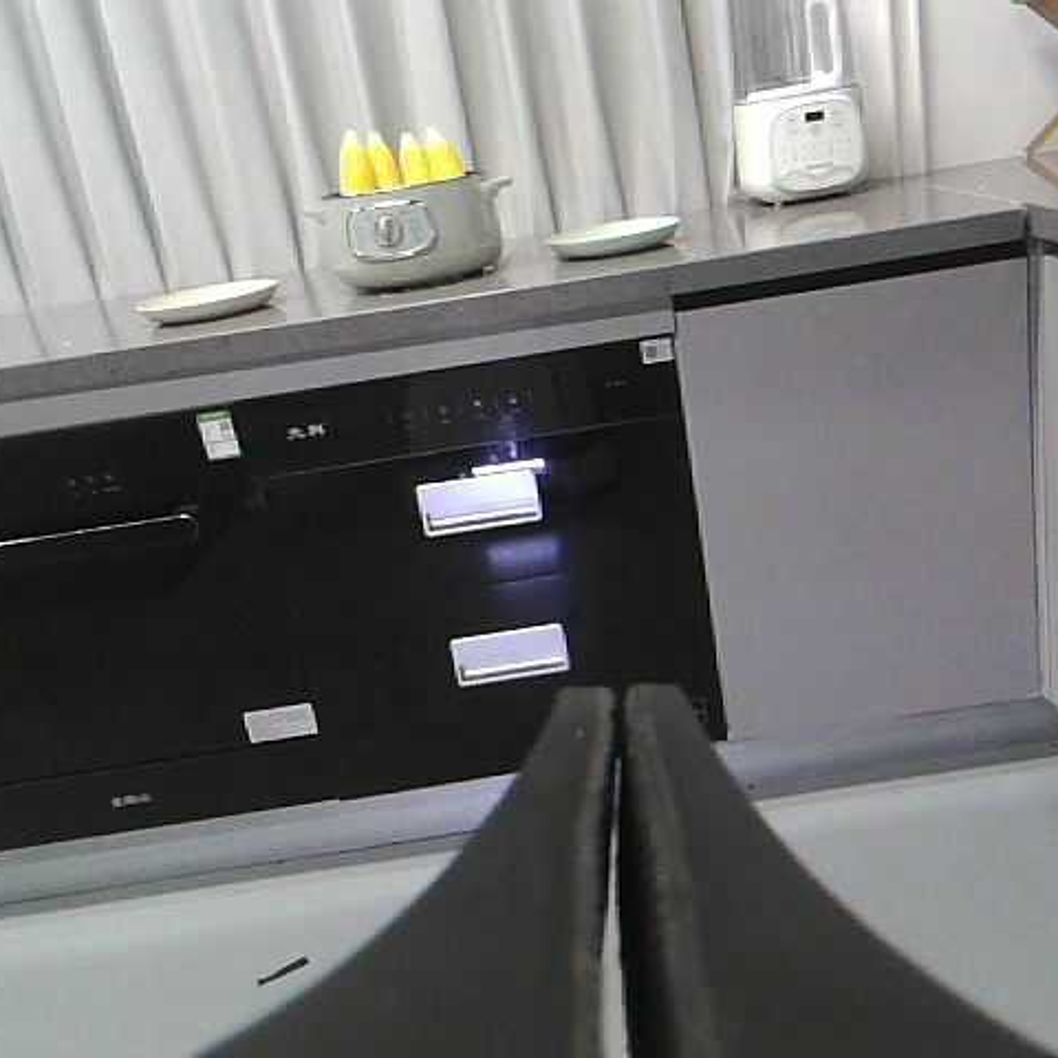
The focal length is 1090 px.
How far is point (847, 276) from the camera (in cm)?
141.5
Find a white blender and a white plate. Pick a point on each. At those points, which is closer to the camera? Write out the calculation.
White blender: at (801, 144), depth ~ 176.1 cm
White plate: at (221, 298), depth ~ 152.0 cm
Compare the depths: 152.0 < 176.1
Closer to the camera: white plate
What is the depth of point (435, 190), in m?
1.479
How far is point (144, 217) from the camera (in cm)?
199.4
